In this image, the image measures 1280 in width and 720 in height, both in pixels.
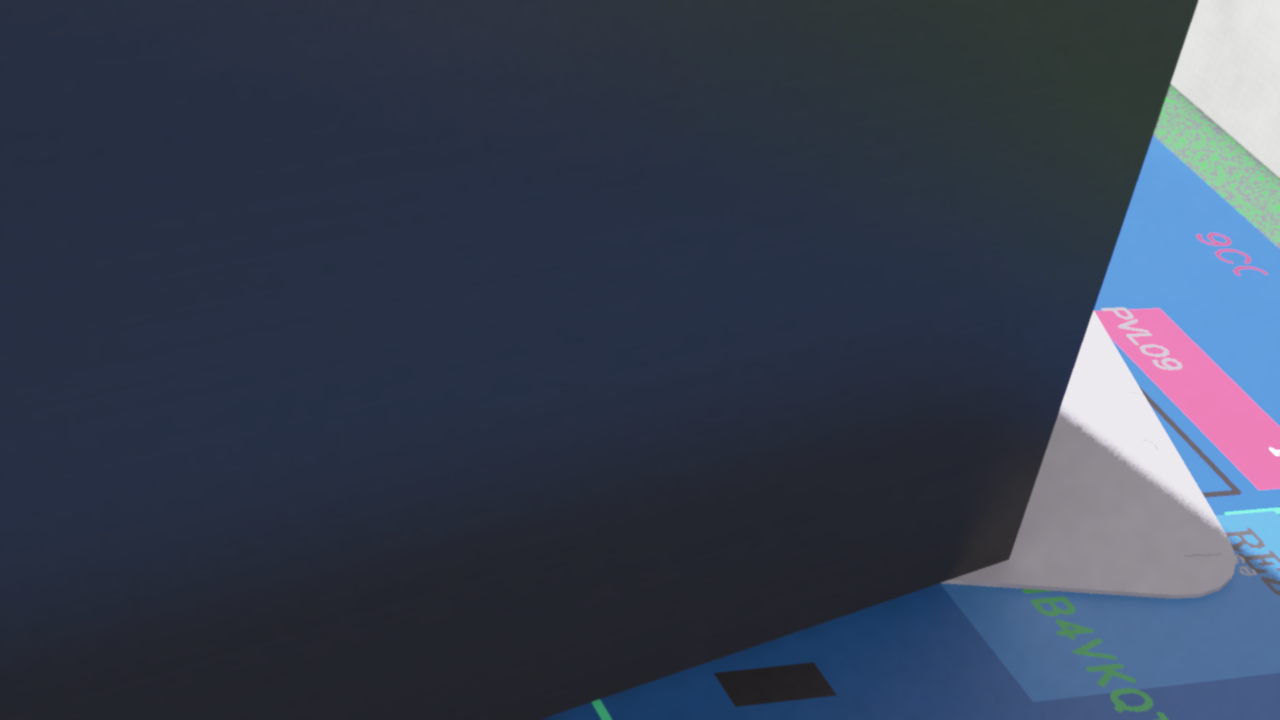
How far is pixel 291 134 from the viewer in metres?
0.29

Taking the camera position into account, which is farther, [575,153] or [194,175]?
[575,153]

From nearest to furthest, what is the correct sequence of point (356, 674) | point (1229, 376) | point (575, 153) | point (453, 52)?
point (453, 52) < point (575, 153) < point (356, 674) < point (1229, 376)

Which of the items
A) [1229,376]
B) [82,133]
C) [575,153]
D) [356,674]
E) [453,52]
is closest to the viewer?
[82,133]

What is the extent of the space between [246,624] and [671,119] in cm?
8.0

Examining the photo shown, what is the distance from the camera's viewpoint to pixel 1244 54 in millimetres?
2496

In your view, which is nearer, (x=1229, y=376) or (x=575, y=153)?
(x=575, y=153)

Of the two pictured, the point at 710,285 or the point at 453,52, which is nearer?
the point at 453,52

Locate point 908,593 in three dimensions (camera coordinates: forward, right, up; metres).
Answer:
(0.422, 0.042, -0.037)

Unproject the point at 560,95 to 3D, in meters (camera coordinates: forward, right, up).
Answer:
(0.313, -0.009, 0.031)

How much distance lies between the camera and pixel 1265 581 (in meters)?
0.45

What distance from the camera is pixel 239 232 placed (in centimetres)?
29.2

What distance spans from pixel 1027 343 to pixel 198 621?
14.4 centimetres

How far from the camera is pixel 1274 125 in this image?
2.46 meters

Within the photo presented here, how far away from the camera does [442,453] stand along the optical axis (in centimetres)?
33.3

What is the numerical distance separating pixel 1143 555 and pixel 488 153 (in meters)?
0.18

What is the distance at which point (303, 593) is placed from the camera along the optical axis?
1.084 feet

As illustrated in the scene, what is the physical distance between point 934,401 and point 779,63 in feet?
0.27

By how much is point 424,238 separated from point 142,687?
6.4 cm

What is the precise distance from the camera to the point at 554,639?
1.210 ft

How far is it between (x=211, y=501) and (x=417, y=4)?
64mm

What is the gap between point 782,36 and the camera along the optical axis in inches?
13.08

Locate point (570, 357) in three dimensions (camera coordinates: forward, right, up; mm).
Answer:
(339, -9, 0)
